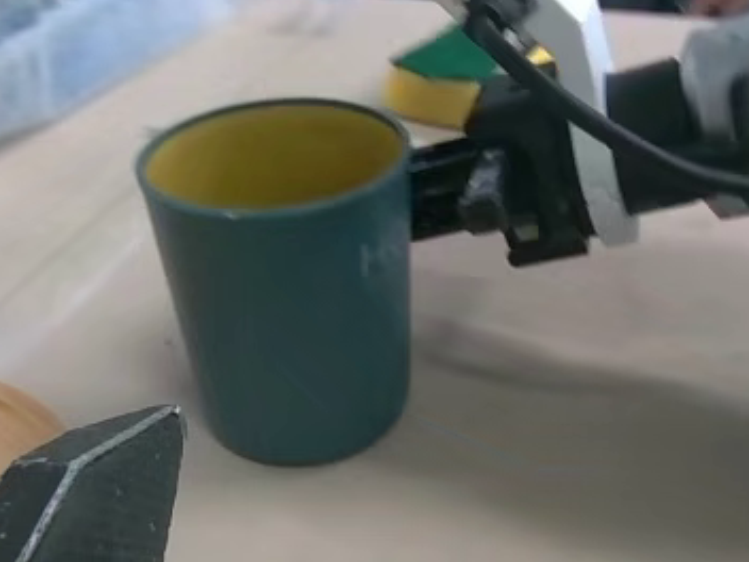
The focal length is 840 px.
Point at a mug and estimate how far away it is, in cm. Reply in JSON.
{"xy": [279, 275], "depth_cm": 22.6}
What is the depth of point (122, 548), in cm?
7.9
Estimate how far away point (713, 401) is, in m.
0.284
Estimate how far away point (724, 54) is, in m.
0.240
